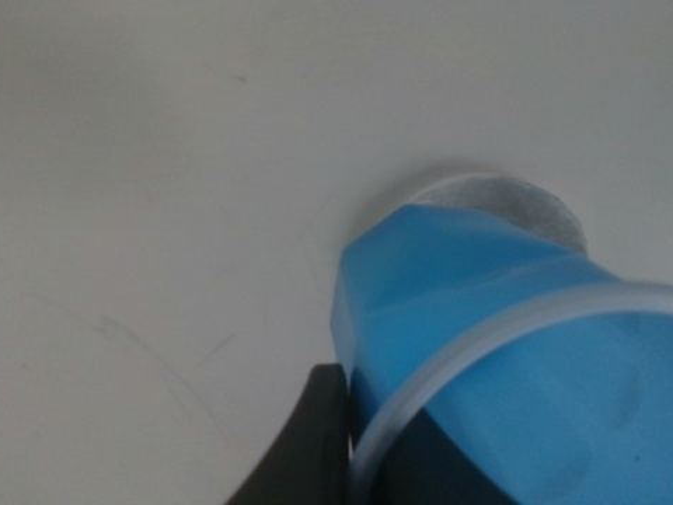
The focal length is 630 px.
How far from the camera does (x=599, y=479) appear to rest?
177mm

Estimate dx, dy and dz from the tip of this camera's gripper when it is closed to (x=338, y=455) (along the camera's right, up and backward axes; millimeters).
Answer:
(-5, 1, 30)

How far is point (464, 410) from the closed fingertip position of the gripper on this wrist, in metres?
0.041

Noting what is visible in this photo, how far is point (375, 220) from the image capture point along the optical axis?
0.787 feet

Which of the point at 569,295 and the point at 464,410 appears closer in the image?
the point at 464,410

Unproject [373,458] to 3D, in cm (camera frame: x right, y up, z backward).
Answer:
(0.6, -3.1, -9.4)

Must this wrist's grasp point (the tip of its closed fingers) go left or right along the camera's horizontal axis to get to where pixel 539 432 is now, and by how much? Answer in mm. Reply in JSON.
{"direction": "right", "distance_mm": 46}

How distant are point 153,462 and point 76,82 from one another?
0.477 feet

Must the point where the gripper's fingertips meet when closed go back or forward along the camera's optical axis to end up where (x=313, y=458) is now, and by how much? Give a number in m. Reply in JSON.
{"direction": "back", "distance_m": 0.035}

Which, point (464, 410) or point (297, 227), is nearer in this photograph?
point (464, 410)

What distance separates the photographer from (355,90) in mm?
231

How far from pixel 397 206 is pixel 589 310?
85 millimetres

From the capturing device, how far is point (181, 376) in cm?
24.5

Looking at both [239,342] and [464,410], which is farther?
[239,342]

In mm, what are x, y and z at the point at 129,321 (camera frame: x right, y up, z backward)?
(-77, -26, -239)

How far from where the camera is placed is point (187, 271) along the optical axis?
23.7 cm

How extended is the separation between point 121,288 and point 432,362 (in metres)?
0.132

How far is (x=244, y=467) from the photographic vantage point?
256 millimetres

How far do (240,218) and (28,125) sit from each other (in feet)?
0.257

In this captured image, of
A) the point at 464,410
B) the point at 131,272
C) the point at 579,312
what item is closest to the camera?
the point at 464,410

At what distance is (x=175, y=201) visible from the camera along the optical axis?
232 millimetres

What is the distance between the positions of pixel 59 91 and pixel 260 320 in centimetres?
10.7

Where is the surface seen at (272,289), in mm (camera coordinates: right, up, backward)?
(-24, -14, -242)

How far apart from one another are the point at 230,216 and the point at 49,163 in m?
0.065

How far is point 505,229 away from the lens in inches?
9.39

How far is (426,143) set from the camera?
237mm

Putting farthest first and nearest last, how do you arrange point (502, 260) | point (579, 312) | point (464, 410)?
1. point (502, 260)
2. point (579, 312)
3. point (464, 410)
